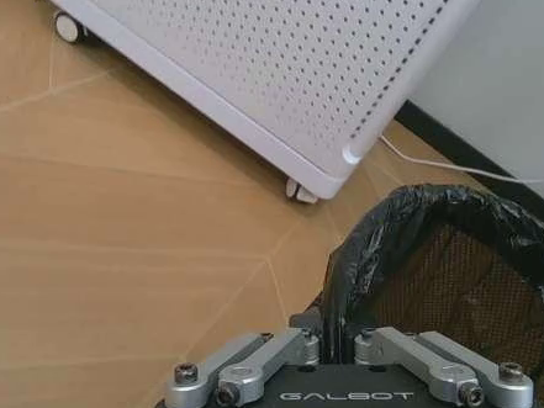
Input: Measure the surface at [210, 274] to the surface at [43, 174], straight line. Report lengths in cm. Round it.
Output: 24 cm
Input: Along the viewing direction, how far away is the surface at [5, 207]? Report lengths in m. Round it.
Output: 0.57 m
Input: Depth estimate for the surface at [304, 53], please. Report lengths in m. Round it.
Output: 0.63 m
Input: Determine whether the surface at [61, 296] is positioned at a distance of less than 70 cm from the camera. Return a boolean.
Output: True
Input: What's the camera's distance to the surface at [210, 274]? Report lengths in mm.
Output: 620 mm
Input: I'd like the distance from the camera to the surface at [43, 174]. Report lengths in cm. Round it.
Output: 62 cm
